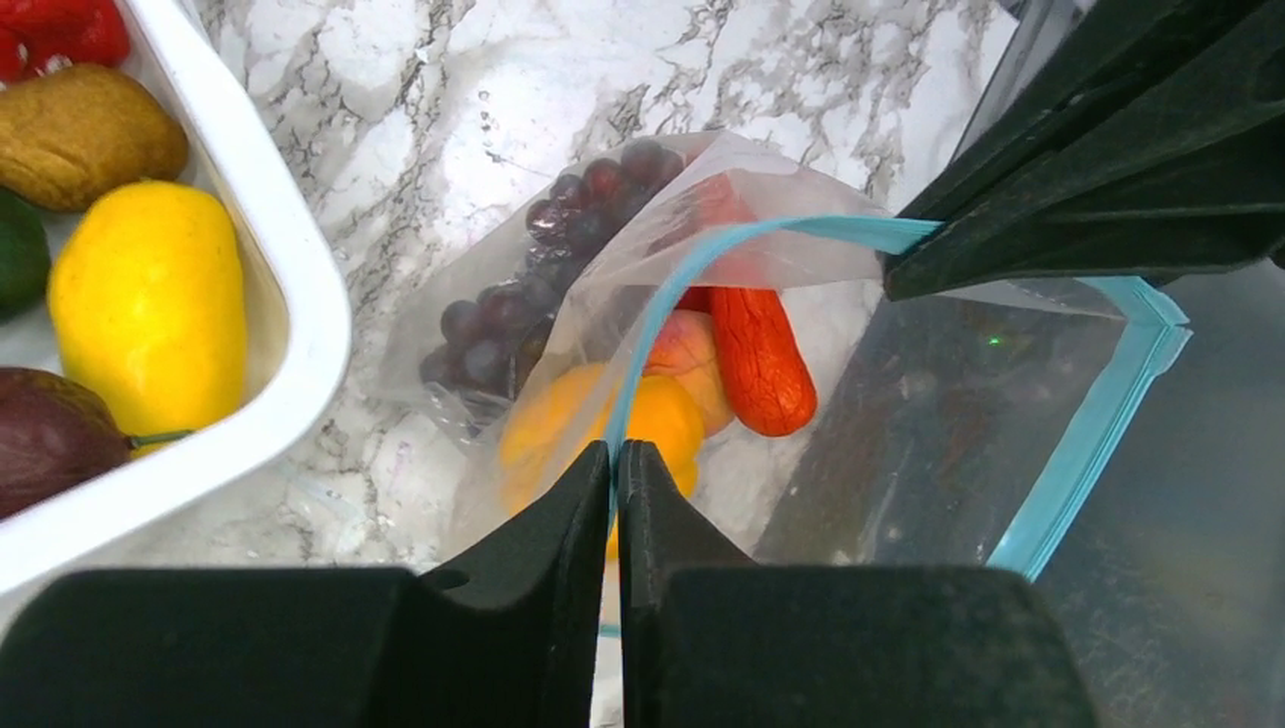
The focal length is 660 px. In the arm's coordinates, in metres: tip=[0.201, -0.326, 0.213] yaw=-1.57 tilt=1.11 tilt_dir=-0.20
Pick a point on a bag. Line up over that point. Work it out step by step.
Bag: at (925, 463)
Going straight down, the gripper lands at: (487, 481)
Gap right in the image ~ 0.282 m
Gap up in the image ~ 0.013 m
Image right, in the arm's axes = (cos(yaw), sin(yaw)) = (cos(-1.57), sin(-1.57)) = (0.001, -1.000)
Image up, in the arm's axes = (-sin(yaw), cos(yaw)) = (1.000, 0.001)
Move = gap right * image right + gap up * image up = 0.282 * (0.001, -1.000) + 0.013 * (1.000, 0.001) = (0.013, -0.282) m
Goal = tip + move = (0.201, -0.326) + (0.013, -0.282) = (0.214, -0.608) m
Length of the move = sqrt(0.013**2 + (-0.282)**2) = 0.282 m
Lined up before the move (within 0.02 m)? 0.282 >= 0.02, so no
